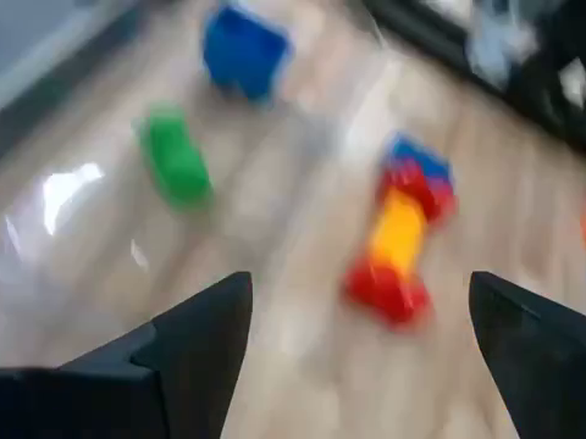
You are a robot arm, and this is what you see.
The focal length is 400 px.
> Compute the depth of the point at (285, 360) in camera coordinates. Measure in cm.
about 26.8 cm
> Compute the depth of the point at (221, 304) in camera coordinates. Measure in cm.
about 8.4 cm
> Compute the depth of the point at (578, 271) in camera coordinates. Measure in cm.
about 37.3 cm
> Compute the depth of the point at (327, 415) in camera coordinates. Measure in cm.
about 26.1 cm
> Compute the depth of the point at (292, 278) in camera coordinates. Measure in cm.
about 29.2 cm
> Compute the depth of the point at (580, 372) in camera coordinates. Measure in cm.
about 6.2 cm
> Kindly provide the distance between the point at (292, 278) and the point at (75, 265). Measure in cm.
about 14.0 cm
